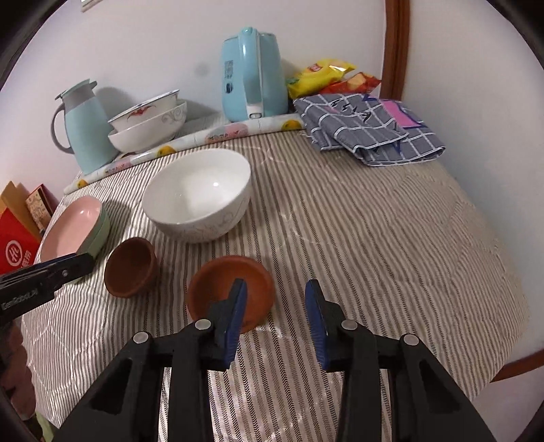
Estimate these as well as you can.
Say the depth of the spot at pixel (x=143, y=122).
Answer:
11.3 inches.
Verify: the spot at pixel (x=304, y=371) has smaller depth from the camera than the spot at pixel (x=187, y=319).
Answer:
Yes.
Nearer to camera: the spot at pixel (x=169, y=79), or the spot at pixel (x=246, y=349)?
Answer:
The spot at pixel (x=246, y=349).
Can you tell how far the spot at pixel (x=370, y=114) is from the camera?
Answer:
13.0 inches.
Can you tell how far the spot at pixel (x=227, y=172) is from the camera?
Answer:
9.3 inches.
